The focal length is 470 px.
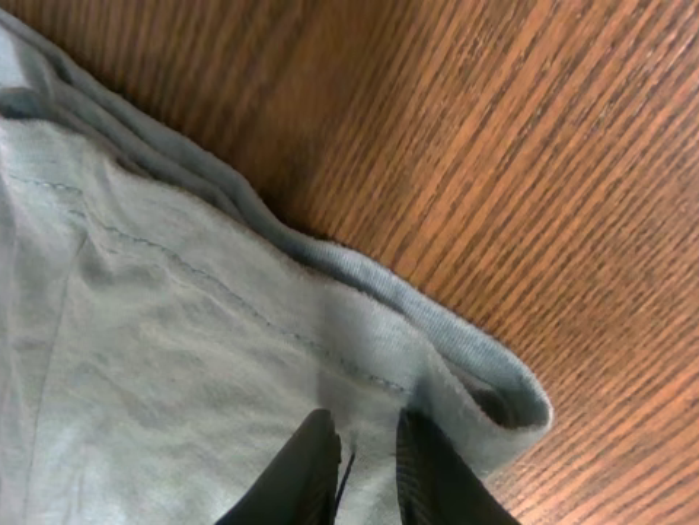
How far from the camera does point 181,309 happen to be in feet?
0.359

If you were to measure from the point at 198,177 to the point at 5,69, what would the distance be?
0.055 m

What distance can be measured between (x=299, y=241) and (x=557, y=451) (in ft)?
0.201

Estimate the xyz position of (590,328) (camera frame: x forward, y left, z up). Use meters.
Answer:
(0.075, -0.039, -0.011)

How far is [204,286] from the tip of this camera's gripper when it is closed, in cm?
4.6

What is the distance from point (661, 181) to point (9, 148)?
0.134m

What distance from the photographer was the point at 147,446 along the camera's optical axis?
13.6 centimetres

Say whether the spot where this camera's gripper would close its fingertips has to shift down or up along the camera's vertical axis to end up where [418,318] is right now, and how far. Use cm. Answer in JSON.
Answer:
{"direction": "up", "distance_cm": 2.4}

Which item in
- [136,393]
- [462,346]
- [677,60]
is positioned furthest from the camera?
[136,393]

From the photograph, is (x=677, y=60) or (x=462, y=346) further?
(x=462, y=346)

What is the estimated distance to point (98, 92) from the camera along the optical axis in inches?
3.87

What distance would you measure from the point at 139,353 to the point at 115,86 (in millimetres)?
65

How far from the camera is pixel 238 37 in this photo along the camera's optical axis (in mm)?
82

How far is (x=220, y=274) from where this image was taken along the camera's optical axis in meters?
0.100

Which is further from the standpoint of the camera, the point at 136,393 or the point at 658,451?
the point at 136,393

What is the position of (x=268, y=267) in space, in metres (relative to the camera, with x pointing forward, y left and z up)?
(0.094, 0.016, -0.001)

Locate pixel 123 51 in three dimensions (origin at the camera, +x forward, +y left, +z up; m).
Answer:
(0.093, 0.044, 0.041)

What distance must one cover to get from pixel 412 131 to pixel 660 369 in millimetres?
54

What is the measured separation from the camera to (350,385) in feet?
0.316

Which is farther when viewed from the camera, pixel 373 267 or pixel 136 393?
pixel 136 393

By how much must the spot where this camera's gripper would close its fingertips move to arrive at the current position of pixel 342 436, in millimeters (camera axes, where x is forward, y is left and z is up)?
(7, 5, -3)

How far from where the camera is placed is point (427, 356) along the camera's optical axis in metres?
0.087

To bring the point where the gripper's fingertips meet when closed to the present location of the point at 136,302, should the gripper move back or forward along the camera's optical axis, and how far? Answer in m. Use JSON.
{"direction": "forward", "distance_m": 0.021}

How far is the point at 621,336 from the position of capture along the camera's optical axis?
73 mm

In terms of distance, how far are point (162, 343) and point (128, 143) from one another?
0.157ft

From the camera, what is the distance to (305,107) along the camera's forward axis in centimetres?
8.2

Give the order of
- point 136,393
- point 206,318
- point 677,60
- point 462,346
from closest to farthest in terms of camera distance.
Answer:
point 677,60 < point 462,346 < point 206,318 < point 136,393
